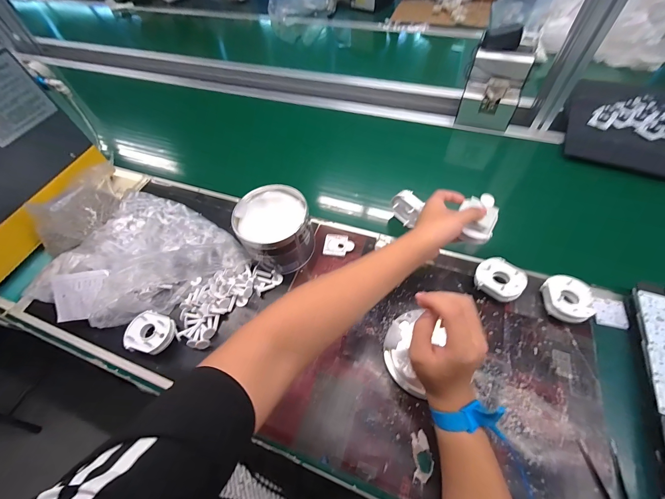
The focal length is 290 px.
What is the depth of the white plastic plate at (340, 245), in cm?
55.7
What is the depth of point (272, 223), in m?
0.471
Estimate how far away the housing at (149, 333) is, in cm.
46.9
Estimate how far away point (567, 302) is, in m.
0.434
